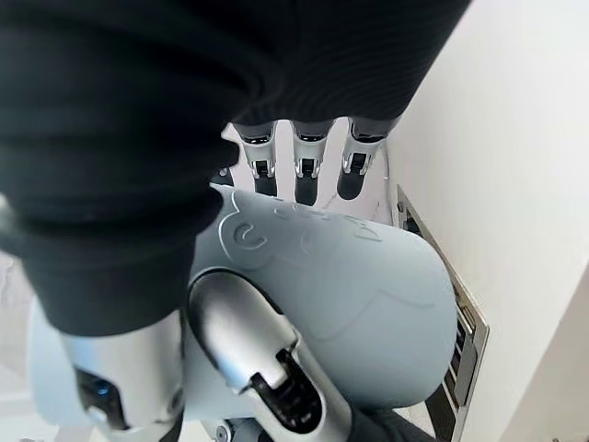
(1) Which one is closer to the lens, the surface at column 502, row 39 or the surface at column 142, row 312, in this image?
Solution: surface at column 142, row 312
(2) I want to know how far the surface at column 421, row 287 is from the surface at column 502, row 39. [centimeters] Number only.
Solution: 28.8
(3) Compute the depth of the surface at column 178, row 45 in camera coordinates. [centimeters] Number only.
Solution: 4.4
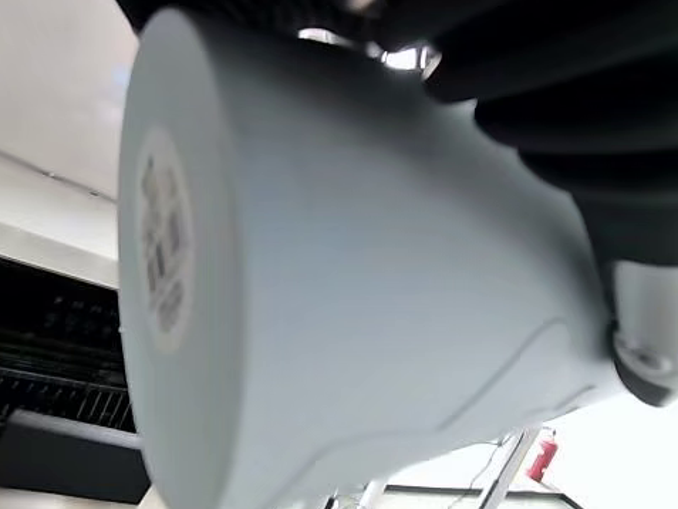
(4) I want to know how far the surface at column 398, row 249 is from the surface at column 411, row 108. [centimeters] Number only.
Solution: 2.4
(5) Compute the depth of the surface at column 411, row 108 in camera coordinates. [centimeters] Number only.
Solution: 7.2
